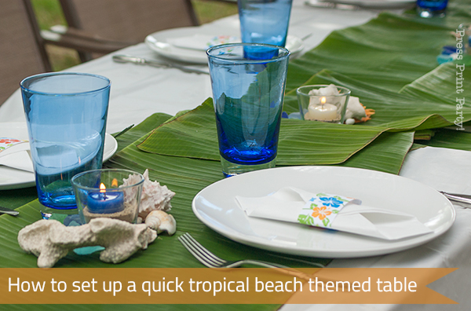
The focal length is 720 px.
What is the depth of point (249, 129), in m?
0.820
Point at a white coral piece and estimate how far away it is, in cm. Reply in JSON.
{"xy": [84, 235], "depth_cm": 67.4}
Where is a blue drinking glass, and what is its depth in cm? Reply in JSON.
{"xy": [64, 130], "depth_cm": 73.7}
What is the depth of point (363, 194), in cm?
79.8
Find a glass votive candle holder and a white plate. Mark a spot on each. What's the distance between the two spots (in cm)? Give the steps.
Glass votive candle holder: at (108, 194), depth ≈ 70.5 cm
White plate: at (312, 237), depth ≈ 70.4 cm
Offset in the image plane ≈ 20.5 cm
Depth offset = 70.5 - 70.4 = 0.1 cm
Distance = sqrt(offset in the image plane^2 + depth offset^2) = sqrt(20.5^2 + 0.1^2) = 20.5 cm
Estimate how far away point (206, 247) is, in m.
0.727
